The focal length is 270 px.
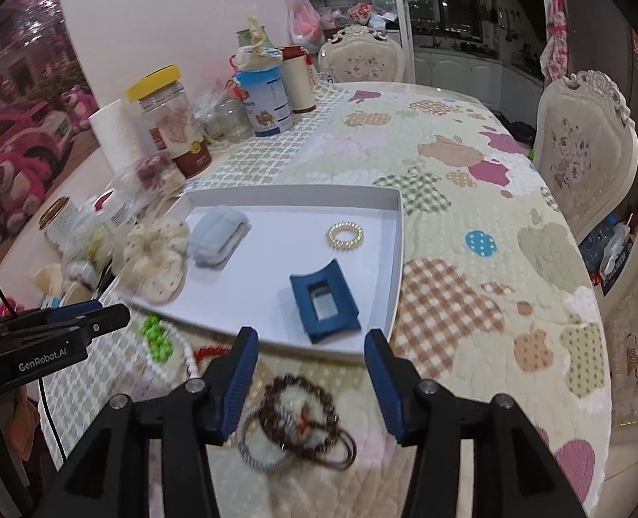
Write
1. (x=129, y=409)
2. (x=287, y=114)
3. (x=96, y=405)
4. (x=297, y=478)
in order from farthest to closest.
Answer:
1. (x=287, y=114)
2. (x=96, y=405)
3. (x=297, y=478)
4. (x=129, y=409)

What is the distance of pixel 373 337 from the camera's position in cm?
11.2

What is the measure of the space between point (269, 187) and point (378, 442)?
0.33 m

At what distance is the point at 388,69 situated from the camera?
1.19 meters

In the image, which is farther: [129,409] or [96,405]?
[96,405]

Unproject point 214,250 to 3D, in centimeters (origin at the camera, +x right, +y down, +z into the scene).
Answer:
(-12.3, -1.0, 30.1)

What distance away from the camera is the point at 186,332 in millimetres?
262

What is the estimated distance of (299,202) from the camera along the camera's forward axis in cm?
36.4

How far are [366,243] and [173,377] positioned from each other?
0.847ft

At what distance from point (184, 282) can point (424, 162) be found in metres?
0.41

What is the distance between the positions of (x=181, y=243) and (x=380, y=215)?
0.859ft

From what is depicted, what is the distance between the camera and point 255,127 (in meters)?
0.57

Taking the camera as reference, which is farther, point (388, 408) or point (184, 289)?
point (184, 289)

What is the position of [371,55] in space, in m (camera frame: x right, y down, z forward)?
(0.302, -1.124, 1.146)

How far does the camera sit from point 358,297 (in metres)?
0.26

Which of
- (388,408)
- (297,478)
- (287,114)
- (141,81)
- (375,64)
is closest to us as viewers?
(388,408)

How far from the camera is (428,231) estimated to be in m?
0.30

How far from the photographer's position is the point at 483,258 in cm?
26.3

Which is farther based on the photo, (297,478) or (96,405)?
(96,405)

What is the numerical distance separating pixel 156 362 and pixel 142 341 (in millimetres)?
42

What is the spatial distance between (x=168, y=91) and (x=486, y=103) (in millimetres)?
3378

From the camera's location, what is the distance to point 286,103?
553 mm

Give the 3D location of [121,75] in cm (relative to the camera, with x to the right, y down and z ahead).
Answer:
(-45.1, -43.7, 38.3)
